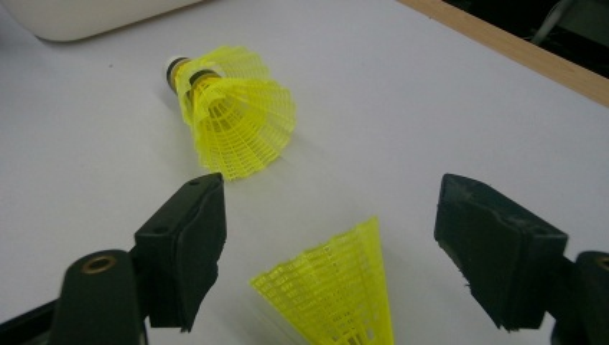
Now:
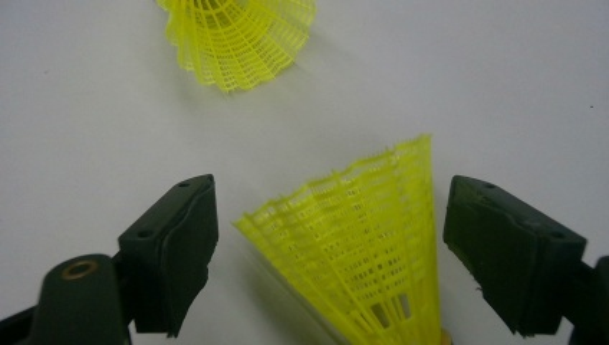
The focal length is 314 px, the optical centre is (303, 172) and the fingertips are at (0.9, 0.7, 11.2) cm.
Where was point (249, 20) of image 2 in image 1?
[245, 125]
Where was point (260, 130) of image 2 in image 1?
[256, 209]
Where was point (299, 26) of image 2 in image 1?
[283, 131]
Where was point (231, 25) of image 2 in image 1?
[232, 128]
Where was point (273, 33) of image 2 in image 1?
[264, 135]
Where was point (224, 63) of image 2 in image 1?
[227, 158]
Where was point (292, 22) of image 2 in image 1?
[278, 128]
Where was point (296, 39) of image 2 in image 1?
[281, 140]
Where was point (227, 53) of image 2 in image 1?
[229, 150]
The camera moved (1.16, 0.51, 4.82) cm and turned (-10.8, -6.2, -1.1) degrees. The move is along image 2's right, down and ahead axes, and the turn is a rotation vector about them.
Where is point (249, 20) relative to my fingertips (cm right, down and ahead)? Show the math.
In image 1: (245, 125)
Lens distortion: small
Without the rotation = (245, 125) rotated by (10.8, 6.2, 1.1) degrees = (279, 62)
Disparity in y = 62 − 20 = 42 px
Pixels from centre = 62 − 172 = -110 px
Depth = (focal length × move down − pixels from centre × move ahead) / disparity = (314 × 0.51 − (-110) × 4.82) / 42 = (160.14 − (-530.2)) / 42 = 690.34 / 42 = 16.4 cm
Right of the camera = (x − centre x) × depth / focal length = (249 − 303) × 16.4 / 314 = -2.8 cm
Down from the camera = (y − centre y) × depth / focal length = (20 − 172) × 16.4 / 314 = -7.9 cm
From the fingertips = (right, down, depth) − fingertips = (-2.8, -7.9, 16.4) − (0.9, 0.7, 11.2) = (-3.7, -8.6, 5.2) cm
Is that point where the fingertips would close? no
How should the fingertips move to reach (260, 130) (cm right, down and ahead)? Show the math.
In image 1: (256, 209)
Lens distortion: small
Without the rotation = (256, 209) rotated by (10.8, 6.2, 1.1) degrees = (290, 149)
Disparity in x = 290 − 260 = 30 px
Pixels from centre = 290 − 303 = -13 px
Depth = (focal length × move right − pixels from centre × move ahead) / disparity = (314 × 1.16 − (-13) × 4.82) / 30 = (364.24 − (-62.66)) / 30 = 426.9 / 30 = 14.2 cm
Right of the camera = (x − centre x) × depth / focal length = (260 − 303) × 14.2 / 314 = -1.9 cm
Down from the camera = (y − centre y) × depth / focal length = (130 − 172) × 14.2 / 314 = -1.9 cm
From the fingertips = (right, down, depth) − fingertips = (-1.9, -1.9, 14.2) − (0.9, 0.7, 11.2) = (-2.8, -2.6, 3.0) cm
Is that point where the fingertips would close? no
